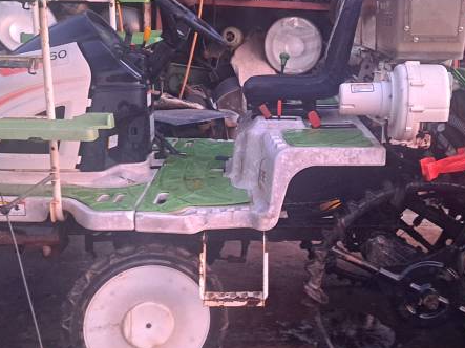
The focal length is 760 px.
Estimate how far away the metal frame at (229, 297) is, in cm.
289.2
